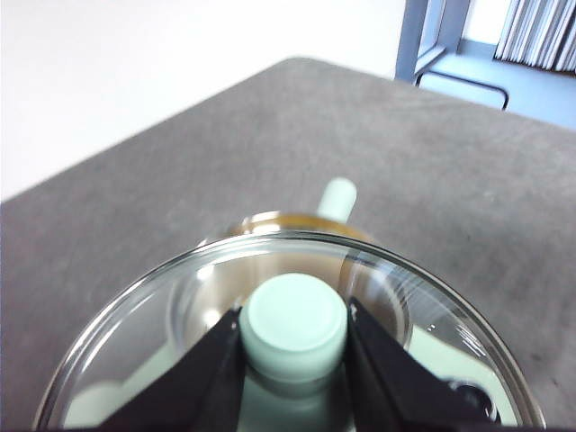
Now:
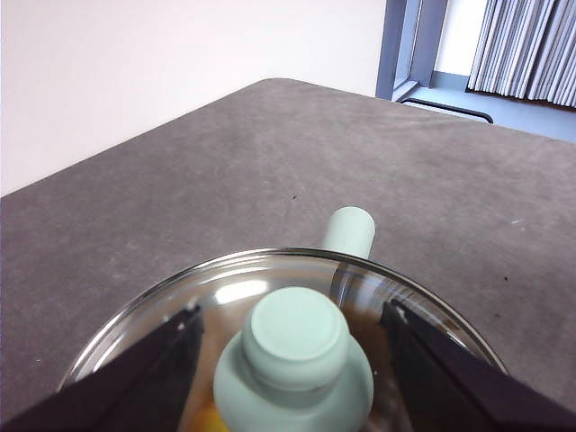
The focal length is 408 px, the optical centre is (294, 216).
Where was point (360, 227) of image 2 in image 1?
[345, 197]
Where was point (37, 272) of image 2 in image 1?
[115, 220]
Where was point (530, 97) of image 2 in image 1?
[558, 68]
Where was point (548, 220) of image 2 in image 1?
[515, 193]
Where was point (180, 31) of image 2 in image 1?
[216, 21]
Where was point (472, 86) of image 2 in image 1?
[500, 56]
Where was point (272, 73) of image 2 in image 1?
[295, 52]
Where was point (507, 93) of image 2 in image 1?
[534, 63]
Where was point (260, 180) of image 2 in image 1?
[281, 153]
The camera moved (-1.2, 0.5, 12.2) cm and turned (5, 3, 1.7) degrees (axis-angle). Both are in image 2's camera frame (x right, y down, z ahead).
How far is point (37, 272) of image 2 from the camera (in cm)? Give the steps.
Match in image 1: (115, 220)
Lens distortion: small
With the camera's turn undone = (115, 220) rotated by (-5, -3, -1.7) degrees = (89, 262)
Shift in x = 89 - 37 = 52 px
Pixels from centre = 89 - 294 = -205 px
Depth = (focal length × move right - pixels from centre × move ahead) / shift = (408 × (-1.2) - (-205) × 12.2) / 52 = (-489.6 - (-2501)) / 52 = 2011.4 / 52 = 38.7 cm
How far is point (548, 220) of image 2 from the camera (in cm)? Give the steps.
Match in image 1: (515, 193)
Lens distortion: small
With the camera's turn undone = (515, 193) rotated by (-5, -3, -1.7) degrees = (488, 223)
Shift in x = 488 - 548 = -60 px
Pixels from centre = 488 - 294 = 194 px
Depth = (focal length × move right - pixels from centre × move ahead) / shift = (408 × (-1.2) - 194 × 12.2) / (-60) = (-489.6 - 2366.8) / (-60) = -2856.4 / (-60) = 47.6 cm
